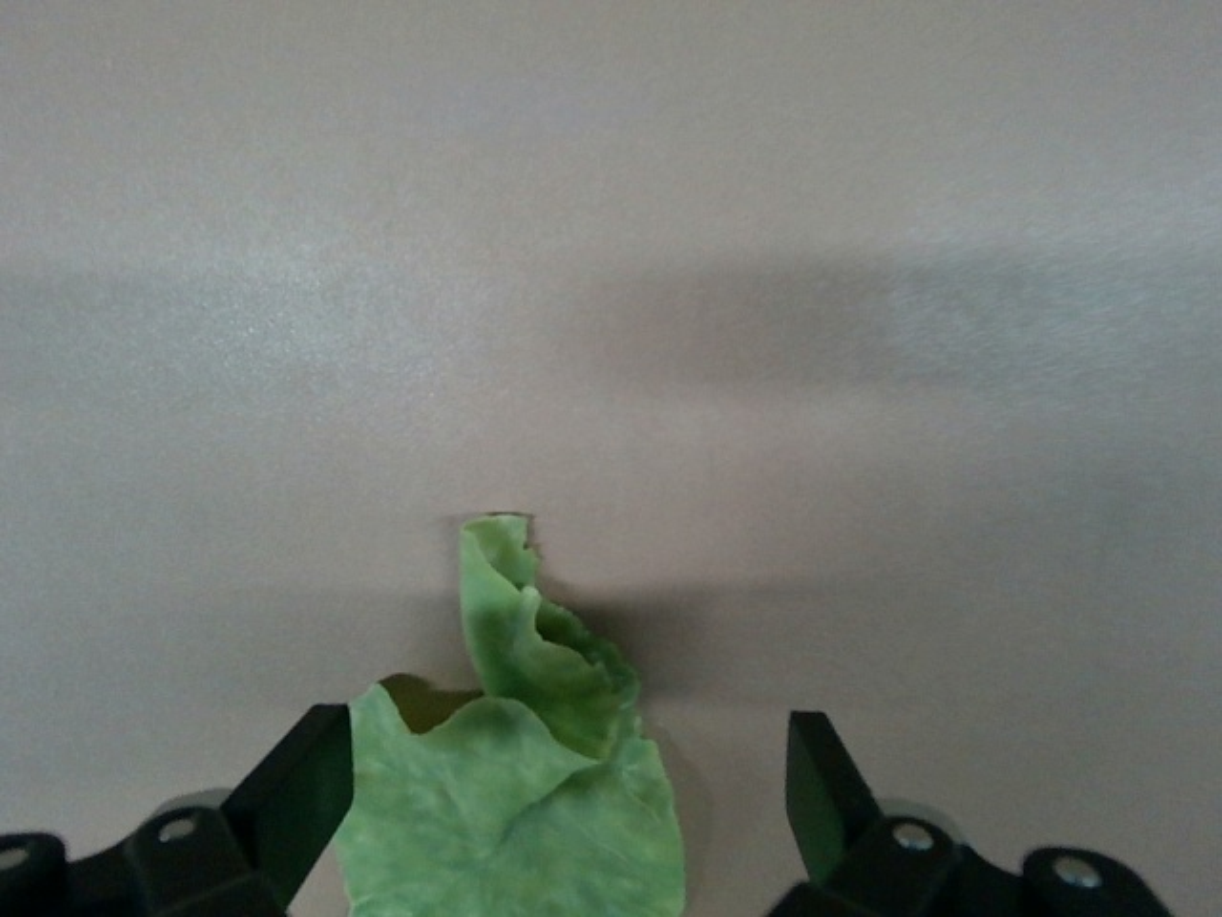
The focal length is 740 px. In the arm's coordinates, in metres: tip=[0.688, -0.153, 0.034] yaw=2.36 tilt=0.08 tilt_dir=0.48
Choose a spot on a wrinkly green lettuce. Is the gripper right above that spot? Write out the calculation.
Wrinkly green lettuce: at (527, 807)
Going straight down, the gripper lands at: (578, 700)
Offset right in the picture: about -0.016 m
Offset up in the picture: about -0.035 m
Picture right, in the arm's axes = (cos(yaw), sin(yaw)) = (cos(2.36), sin(2.36)) = (-0.710, 0.704)
Picture up, in the arm's axes = (-sin(yaw), cos(yaw)) = (-0.704, -0.710)
Move = offset right * picture right + offset up * picture up = -0.016 * (-0.710, 0.704) + (-0.035) * (-0.704, -0.710) = (0.036, 0.014) m
New position = tip + move = (0.688, -0.153) + (0.036, 0.014) = (0.724, -0.139) m
Distance to move = sqrt(0.036^2 + 0.014^2) = 0.039 m
Lined up (within 0.02 m)? 0.039 >= 0.02, so no
